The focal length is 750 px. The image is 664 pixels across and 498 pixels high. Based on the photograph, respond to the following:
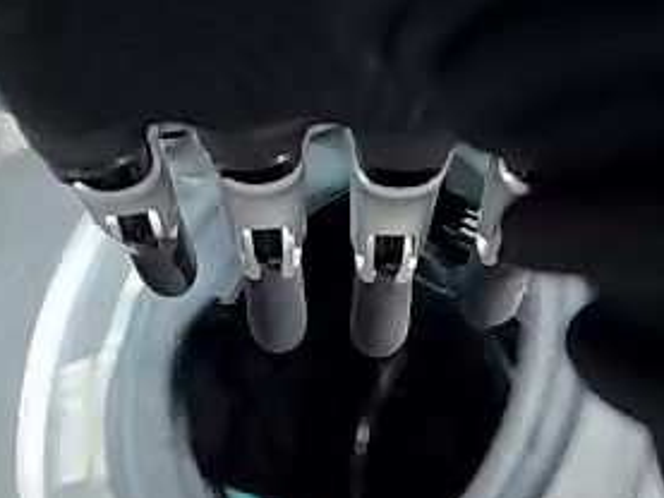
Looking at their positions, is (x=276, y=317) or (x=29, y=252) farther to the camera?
(x=29, y=252)

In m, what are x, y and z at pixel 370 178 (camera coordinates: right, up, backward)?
(0.007, 0.012, -0.143)

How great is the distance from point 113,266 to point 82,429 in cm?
11.4

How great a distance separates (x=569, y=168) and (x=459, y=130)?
13 millimetres

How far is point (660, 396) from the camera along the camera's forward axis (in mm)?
67

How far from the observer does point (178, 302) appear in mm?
509

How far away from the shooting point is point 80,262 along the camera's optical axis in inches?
20.95

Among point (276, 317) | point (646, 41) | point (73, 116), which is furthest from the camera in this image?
point (276, 317)

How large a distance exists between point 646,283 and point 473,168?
347mm

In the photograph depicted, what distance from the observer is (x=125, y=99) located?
90mm

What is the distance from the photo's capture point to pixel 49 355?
1.696 feet

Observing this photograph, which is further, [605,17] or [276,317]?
[276,317]

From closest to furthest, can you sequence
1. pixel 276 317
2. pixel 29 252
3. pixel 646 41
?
pixel 646 41 → pixel 276 317 → pixel 29 252

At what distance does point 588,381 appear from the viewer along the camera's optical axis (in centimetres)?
7.8

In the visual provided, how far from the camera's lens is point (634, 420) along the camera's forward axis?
7.2cm

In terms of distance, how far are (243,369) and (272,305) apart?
310 millimetres

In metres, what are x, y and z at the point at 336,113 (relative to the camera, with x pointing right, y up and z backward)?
(0.001, 0.014, -0.088)

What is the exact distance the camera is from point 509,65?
6.2cm

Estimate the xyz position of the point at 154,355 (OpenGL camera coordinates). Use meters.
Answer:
(-0.120, -0.072, -0.504)

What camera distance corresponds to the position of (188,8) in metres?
0.08

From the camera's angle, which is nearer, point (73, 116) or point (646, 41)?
point (646, 41)

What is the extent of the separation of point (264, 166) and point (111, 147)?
1.57 inches

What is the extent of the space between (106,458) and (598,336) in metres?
0.46
